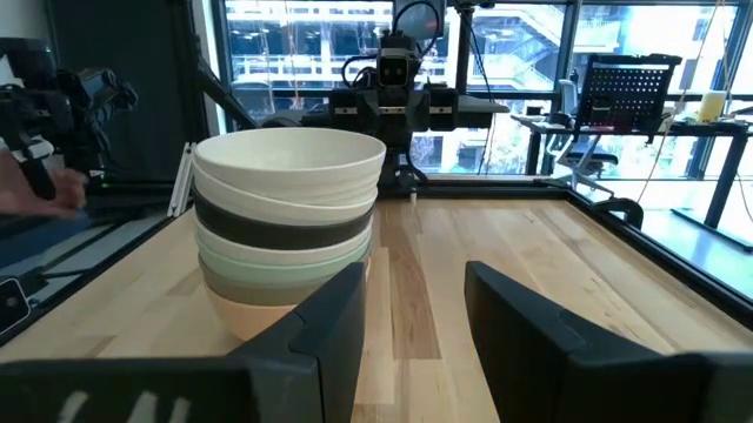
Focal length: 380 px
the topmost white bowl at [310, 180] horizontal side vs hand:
left
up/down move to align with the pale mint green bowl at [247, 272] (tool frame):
84 mm down
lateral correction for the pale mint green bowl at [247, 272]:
left
